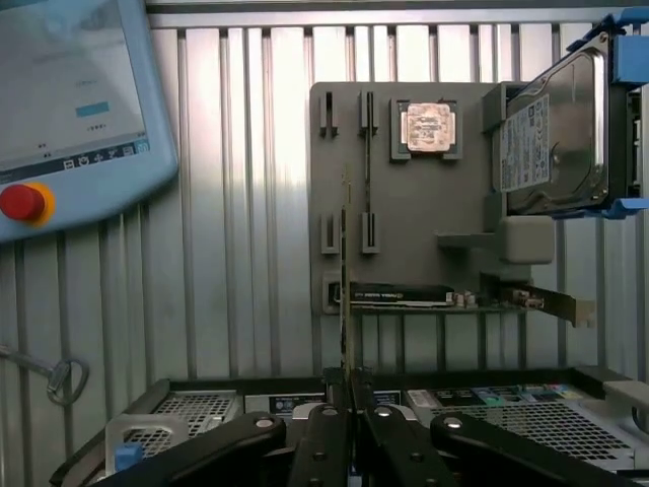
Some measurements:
Tell me how wide the processor chip located at (431, 121) is. Give it in centimeters. Leave out the unit.

4.4

Tell me the distance from the viewpoint to the processor chip located at (431, 121). Give it in centimeters. Leave out the unit.

35.8

